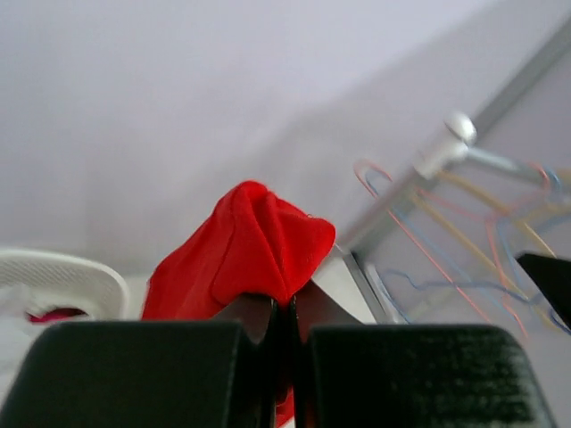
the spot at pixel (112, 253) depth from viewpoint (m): 0.636
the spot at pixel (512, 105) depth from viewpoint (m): 0.725
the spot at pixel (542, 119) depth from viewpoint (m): 0.686
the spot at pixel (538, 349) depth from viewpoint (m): 0.691
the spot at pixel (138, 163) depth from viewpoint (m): 0.507
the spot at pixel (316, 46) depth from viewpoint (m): 0.474
